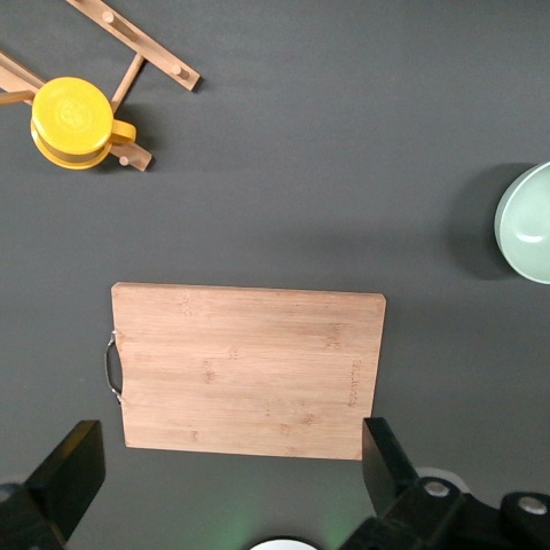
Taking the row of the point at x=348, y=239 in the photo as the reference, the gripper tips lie below it.
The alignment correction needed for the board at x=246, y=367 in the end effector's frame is 1.0 centimetres left and 8.3 centimetres down.
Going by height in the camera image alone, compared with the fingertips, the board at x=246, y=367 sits higher.
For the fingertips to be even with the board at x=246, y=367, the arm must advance 39.3 centimetres.
